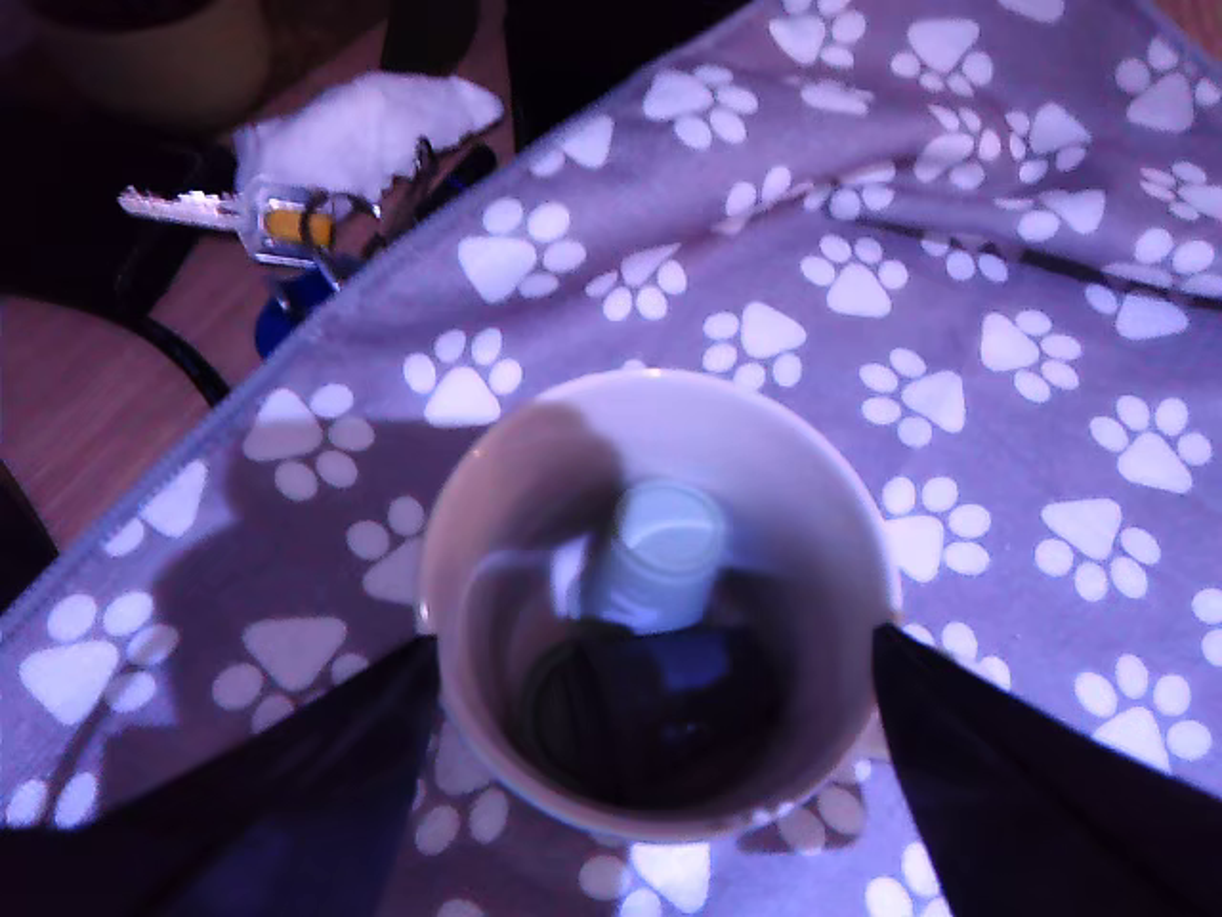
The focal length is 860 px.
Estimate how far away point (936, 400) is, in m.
0.255
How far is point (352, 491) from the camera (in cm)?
22.9
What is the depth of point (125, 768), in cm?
19.3
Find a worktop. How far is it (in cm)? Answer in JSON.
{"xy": [993, 287], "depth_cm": 27.4}
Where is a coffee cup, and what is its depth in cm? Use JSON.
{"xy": [659, 600], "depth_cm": 18.5}
